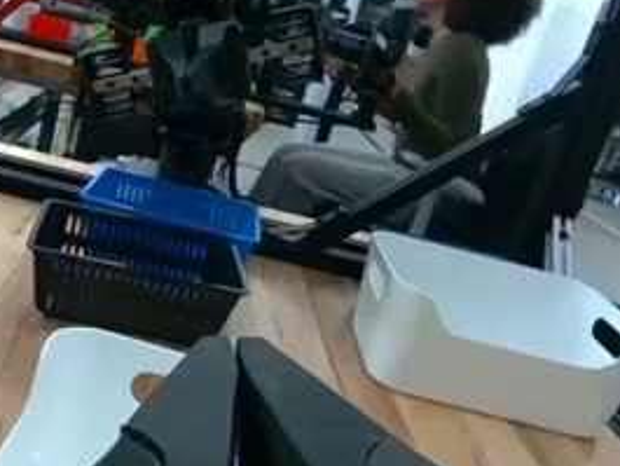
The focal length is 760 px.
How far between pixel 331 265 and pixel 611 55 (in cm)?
33.1

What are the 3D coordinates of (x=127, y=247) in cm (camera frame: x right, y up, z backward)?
(-15.2, -1.2, -61.5)

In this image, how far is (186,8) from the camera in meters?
0.667

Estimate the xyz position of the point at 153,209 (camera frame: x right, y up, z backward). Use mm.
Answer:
(-145, 21, -683)

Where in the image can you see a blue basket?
[167, 204]

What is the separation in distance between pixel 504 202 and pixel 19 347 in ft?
1.810

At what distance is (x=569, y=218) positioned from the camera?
2.703ft

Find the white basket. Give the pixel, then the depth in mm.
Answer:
[483,343], 566 mm

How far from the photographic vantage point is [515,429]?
1.918 feet

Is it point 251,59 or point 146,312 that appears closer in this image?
point 146,312

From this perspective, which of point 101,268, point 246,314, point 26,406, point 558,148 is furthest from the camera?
point 558,148

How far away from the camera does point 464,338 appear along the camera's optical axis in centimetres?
56.4

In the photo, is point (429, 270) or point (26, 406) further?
point (429, 270)

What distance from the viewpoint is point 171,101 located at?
0.702 m

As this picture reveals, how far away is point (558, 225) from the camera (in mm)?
814

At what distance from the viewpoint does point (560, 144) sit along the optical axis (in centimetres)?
79.8

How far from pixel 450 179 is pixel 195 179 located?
10.08 inches

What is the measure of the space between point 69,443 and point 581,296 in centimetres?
46.2

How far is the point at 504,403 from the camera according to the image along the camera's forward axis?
588 millimetres
